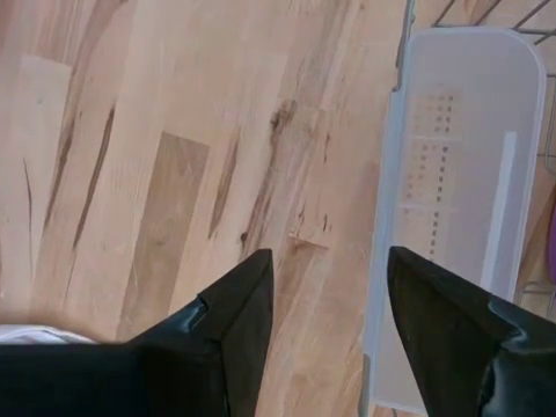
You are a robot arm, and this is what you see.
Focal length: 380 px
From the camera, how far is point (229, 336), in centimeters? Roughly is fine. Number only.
6
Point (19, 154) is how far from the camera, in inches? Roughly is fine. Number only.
14
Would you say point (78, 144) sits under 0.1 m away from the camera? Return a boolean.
False
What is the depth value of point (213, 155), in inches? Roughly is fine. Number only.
13
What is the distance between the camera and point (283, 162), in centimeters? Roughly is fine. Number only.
33
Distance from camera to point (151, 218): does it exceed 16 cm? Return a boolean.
True
